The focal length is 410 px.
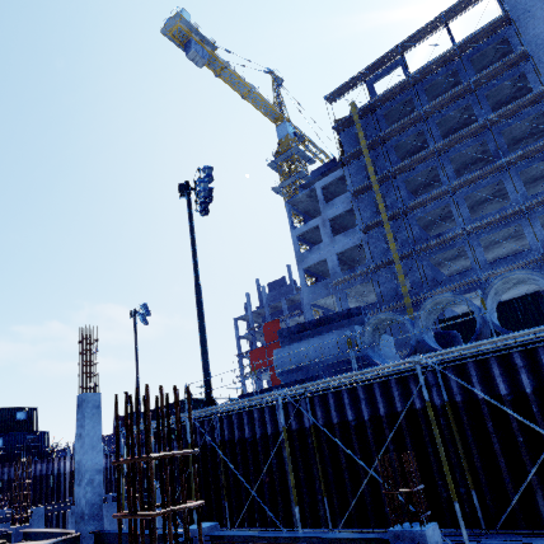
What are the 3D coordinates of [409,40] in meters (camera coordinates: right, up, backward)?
(12.68, 21.40, -41.29)

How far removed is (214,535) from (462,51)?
140 ft

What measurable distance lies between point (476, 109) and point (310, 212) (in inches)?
763

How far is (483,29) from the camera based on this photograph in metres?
37.0

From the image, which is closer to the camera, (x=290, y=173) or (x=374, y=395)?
(x=374, y=395)

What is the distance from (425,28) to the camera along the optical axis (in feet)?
133

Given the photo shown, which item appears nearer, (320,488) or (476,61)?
(320,488)

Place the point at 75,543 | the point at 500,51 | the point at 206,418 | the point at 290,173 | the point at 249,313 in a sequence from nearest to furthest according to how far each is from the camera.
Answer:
the point at 75,543 → the point at 206,418 → the point at 500,51 → the point at 290,173 → the point at 249,313

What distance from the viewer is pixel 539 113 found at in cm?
3427

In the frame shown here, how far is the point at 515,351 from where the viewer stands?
9863 mm

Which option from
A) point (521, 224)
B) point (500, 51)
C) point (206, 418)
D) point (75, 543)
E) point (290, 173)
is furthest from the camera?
point (290, 173)

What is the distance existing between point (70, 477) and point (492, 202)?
44.8m

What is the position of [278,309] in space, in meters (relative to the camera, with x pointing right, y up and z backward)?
(1.13, -7.68, -79.31)

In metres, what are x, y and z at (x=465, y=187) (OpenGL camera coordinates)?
(15.79, 6.71, -35.54)

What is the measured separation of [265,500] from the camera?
42.3 ft

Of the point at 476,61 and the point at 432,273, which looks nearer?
the point at 432,273

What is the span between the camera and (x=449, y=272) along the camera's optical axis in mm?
41583

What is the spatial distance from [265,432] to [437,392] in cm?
589

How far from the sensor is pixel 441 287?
114ft

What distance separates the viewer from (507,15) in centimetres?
3627

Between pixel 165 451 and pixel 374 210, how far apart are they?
39380mm

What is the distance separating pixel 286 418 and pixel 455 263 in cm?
3168

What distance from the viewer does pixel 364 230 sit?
1556 inches
